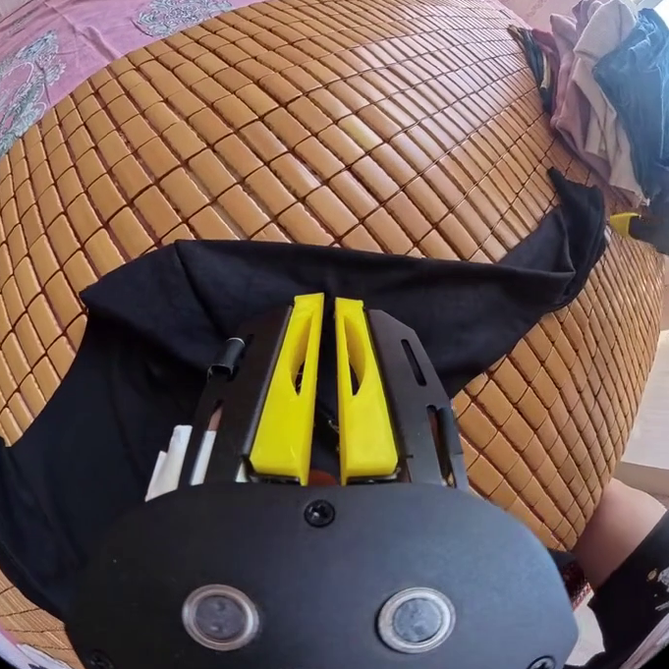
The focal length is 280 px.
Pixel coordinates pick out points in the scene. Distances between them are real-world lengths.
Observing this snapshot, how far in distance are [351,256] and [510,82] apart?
0.411 m

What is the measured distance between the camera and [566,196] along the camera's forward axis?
23.2cm

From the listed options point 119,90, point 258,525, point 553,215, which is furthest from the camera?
point 553,215

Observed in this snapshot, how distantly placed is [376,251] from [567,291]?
212 mm

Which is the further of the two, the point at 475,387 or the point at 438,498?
the point at 475,387

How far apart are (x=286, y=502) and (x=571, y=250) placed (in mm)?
339

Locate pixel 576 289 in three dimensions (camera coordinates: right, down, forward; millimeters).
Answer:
(251, -38, 220)

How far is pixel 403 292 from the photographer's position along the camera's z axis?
0.189 metres

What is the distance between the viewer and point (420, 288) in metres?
0.190

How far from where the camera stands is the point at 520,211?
0.217 m

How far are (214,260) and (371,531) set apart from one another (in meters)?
0.157

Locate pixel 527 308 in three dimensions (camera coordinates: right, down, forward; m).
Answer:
(0.166, -0.017, 0.206)

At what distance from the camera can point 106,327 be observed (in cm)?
14.4

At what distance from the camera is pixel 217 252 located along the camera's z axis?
0.155 m

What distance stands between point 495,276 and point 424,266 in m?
0.062

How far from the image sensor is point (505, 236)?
0.686ft

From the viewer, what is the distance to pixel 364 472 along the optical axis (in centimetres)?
6.6

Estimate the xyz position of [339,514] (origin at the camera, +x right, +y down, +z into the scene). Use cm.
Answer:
(0.1, 3.7, 5.1)

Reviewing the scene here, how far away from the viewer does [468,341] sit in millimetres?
190

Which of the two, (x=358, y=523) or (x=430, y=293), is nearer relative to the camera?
(x=358, y=523)

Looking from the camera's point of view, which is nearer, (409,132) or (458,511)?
(458,511)

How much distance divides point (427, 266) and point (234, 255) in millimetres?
131

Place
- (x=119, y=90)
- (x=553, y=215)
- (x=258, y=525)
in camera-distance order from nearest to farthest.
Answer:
1. (x=258, y=525)
2. (x=119, y=90)
3. (x=553, y=215)
